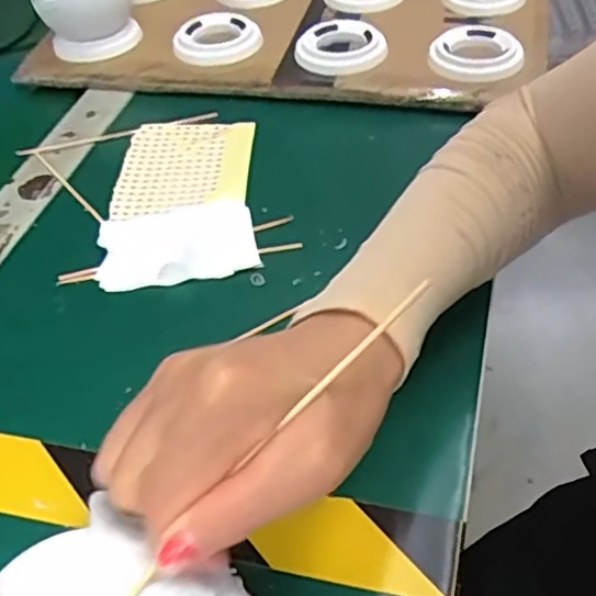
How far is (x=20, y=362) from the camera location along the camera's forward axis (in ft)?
1.24

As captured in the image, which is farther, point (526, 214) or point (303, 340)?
point (526, 214)

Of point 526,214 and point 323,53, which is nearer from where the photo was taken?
point 526,214

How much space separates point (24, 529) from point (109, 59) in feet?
1.38

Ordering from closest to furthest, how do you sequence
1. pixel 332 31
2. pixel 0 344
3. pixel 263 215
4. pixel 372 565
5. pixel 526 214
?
pixel 372 565
pixel 526 214
pixel 0 344
pixel 263 215
pixel 332 31

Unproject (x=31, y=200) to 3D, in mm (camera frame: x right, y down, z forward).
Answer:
(-182, -66, 489)

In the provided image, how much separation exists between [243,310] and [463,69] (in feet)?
0.89

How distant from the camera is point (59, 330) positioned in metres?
0.40

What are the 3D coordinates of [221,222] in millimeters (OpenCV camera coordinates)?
(-48, -47, 436)

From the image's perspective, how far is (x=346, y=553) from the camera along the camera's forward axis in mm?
282

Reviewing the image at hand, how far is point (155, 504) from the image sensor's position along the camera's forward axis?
0.20 meters

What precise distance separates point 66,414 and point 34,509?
5.2 cm

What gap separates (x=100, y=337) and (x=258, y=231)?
116mm

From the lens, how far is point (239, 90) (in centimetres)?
55.9

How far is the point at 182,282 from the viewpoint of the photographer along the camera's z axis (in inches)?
16.20

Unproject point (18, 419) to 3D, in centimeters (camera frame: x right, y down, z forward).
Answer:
(-14.2, 6.2, 35.3)

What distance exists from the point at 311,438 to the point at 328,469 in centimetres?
1.2

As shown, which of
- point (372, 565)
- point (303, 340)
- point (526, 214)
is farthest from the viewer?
point (526, 214)

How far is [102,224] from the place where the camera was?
1.472 feet

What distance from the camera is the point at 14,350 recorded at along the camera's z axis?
387 mm

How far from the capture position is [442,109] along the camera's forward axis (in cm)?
51.4

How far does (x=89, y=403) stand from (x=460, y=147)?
231 mm

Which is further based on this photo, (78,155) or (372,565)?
(78,155)
